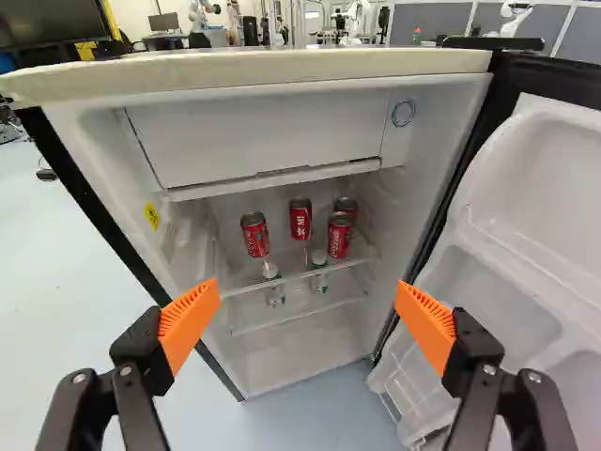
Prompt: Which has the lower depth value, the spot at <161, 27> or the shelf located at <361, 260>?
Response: The shelf located at <361, 260>, by the look of it.

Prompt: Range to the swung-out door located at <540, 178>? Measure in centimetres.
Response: Close to 22.3 cm.

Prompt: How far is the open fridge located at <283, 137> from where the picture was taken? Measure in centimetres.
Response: Depth: 30.5 cm.

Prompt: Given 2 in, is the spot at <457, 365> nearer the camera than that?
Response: no

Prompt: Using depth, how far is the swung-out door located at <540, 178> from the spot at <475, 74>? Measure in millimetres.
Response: It comes to 131 mm.

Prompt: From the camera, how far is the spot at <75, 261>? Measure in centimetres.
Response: That's 105.2 cm.

